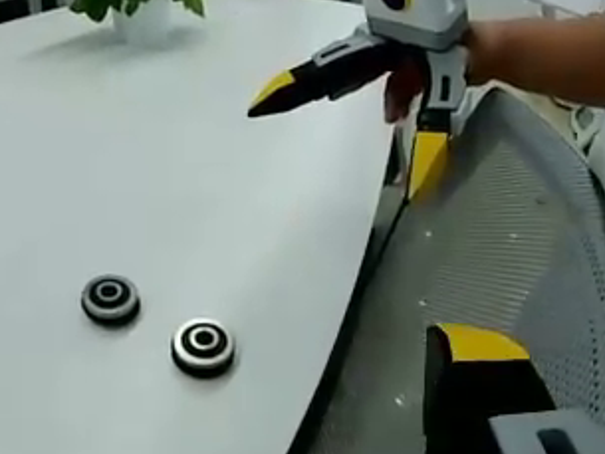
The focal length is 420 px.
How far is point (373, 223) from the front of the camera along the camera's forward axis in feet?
1.488

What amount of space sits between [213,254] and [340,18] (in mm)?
1266

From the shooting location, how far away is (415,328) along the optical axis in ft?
0.981

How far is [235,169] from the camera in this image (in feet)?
1.592

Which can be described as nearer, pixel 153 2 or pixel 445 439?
pixel 445 439

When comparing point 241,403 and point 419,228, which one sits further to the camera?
point 419,228

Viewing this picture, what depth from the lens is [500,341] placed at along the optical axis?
10.4 cm

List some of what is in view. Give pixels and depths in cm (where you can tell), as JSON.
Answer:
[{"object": "mesh chair seat", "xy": [530, 254]}, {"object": "wheels", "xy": [110, 296], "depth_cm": 28.8}]

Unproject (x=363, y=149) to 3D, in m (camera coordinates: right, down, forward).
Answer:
(0.087, -0.104, 0.574)

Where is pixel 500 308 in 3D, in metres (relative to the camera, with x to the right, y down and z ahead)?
(0.122, 0.054, 0.235)

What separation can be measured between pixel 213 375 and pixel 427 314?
155 mm

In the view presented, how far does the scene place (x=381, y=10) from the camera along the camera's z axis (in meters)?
0.316

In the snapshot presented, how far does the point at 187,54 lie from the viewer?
819 mm

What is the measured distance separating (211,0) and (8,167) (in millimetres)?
1268

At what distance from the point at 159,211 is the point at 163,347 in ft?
0.537

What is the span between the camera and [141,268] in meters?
0.339

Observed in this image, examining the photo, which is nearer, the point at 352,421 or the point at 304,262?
the point at 352,421

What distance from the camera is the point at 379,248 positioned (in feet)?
1.420
